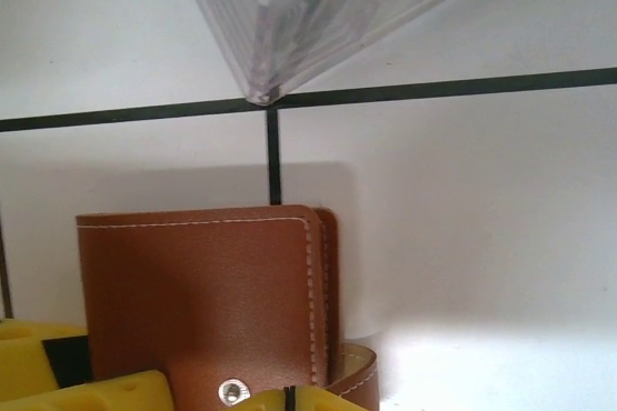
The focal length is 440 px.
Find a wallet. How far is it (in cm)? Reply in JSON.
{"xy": [218, 298], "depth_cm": 12.0}
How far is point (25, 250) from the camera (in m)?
0.151
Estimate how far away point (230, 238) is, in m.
0.117
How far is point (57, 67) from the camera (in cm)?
13.8
